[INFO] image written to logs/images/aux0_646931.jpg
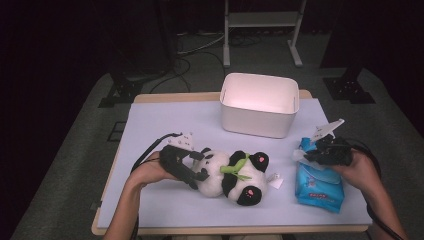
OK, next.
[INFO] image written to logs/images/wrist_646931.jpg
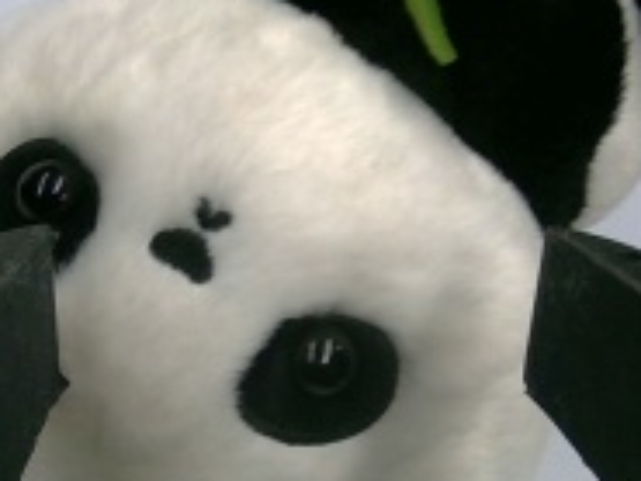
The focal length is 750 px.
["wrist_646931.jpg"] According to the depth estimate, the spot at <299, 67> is 13.0 centimeters from the camera.
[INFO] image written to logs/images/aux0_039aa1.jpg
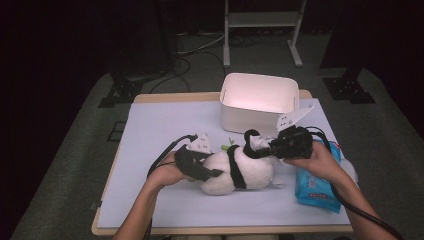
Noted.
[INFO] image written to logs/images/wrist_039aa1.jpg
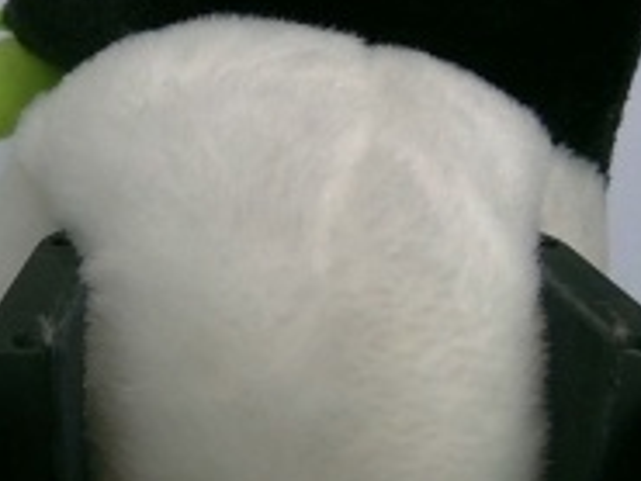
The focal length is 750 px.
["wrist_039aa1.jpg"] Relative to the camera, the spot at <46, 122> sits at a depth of 9.3 centimeters.
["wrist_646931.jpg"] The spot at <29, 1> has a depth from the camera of 25.9 centimeters.
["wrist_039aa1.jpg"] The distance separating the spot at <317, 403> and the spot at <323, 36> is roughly 4.5 centimeters.
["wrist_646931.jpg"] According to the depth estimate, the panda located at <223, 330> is 12.7 centimeters from the camera.
